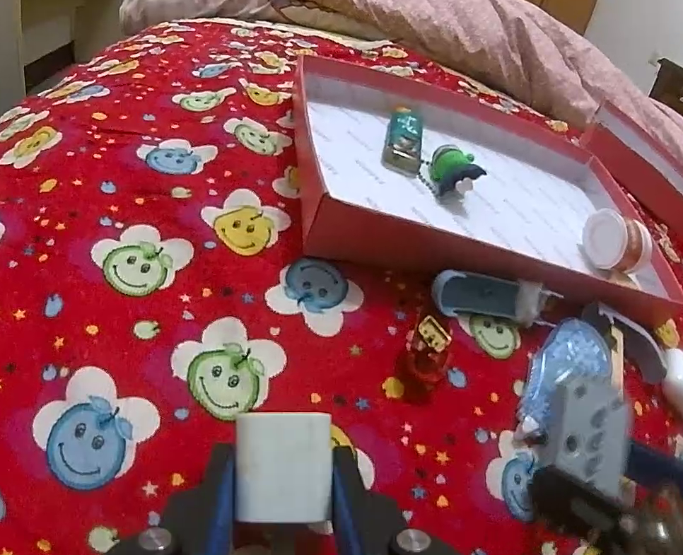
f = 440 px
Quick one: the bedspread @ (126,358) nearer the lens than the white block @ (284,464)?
No
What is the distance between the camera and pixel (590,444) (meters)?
0.152m
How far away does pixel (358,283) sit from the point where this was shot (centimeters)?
18.8cm
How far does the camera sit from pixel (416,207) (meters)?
0.237m
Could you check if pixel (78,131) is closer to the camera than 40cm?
Yes
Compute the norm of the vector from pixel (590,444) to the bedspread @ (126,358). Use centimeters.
18.6cm
